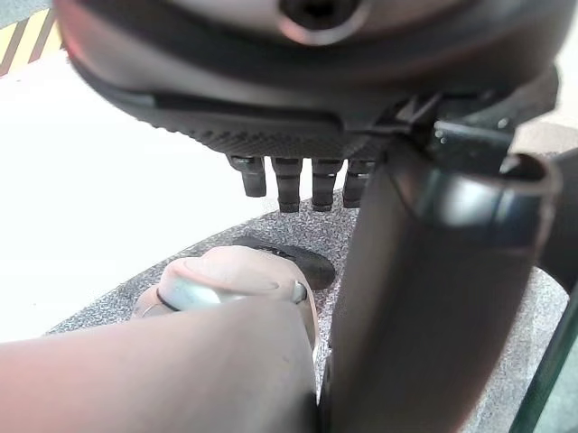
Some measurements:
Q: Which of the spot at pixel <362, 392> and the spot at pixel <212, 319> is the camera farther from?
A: The spot at pixel <212, 319>
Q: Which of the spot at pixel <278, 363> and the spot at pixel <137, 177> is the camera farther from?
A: The spot at pixel <137, 177>
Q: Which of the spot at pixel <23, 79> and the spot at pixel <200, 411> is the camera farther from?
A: The spot at pixel <23, 79>
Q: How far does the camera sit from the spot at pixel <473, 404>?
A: Approximately 79 mm
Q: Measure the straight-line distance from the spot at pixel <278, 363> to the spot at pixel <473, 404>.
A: Approximately 62 mm
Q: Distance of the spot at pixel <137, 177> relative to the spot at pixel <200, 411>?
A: Approximately 529 mm
